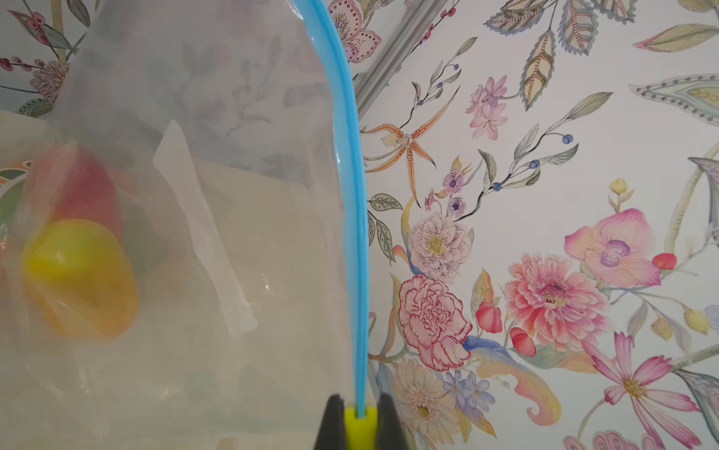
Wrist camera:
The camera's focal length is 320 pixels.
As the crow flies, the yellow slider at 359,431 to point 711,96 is 18 in.
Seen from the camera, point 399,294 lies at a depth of 23 in.
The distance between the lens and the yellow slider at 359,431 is 3 in.
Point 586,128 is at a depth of 16 in.
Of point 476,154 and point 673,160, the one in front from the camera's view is point 673,160.
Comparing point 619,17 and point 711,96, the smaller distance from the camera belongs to point 711,96.
